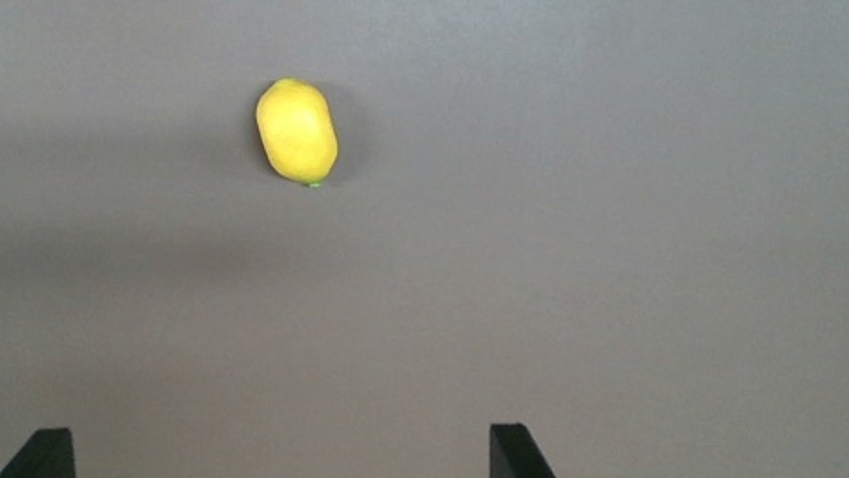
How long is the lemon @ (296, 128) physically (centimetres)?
8.7 centimetres
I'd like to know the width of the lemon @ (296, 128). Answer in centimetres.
5.6 centimetres
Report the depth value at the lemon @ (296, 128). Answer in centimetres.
56.1 centimetres
